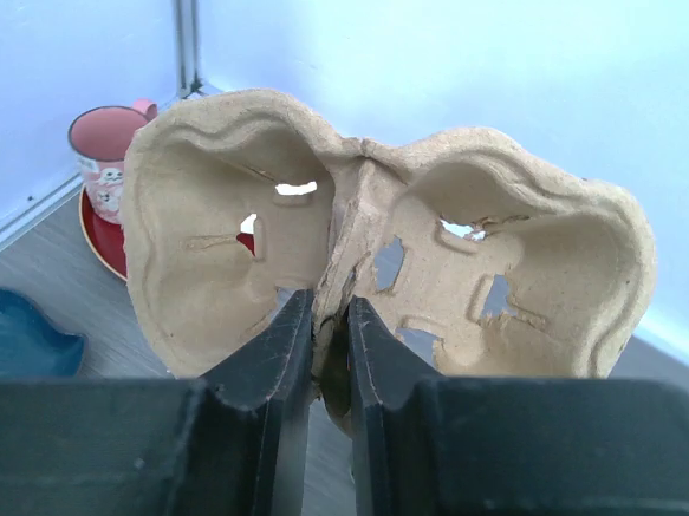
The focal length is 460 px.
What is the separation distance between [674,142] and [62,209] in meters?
0.717

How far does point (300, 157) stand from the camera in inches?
6.11

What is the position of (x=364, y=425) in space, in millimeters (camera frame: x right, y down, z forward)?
(3, 24, 67)

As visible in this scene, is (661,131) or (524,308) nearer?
(524,308)

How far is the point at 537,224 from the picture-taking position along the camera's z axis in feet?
0.506

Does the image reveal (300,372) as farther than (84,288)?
No

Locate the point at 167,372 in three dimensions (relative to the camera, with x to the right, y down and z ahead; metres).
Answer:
(-0.188, 0.122, 0.488)

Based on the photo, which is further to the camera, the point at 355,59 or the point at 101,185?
the point at 355,59

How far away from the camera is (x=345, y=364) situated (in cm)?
13.4

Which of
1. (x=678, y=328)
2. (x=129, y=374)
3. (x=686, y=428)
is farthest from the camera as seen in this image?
(x=678, y=328)

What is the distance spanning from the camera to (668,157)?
519 mm

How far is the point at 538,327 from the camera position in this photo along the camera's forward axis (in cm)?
17.0

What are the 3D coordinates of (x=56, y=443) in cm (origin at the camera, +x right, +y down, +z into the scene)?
(-1.9, 1.3, 3.1)

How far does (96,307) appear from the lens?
1.667 ft

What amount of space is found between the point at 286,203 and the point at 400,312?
0.197 feet

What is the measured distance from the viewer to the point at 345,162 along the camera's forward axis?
131mm

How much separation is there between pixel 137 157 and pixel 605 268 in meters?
0.166

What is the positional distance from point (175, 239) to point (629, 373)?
653 millimetres

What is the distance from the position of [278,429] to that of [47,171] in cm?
68.8

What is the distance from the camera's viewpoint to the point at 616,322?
0.150 m

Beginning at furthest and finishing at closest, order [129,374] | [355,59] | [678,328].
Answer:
[678,328] → [355,59] → [129,374]

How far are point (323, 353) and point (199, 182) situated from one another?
0.090 metres

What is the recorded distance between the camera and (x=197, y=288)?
190 mm
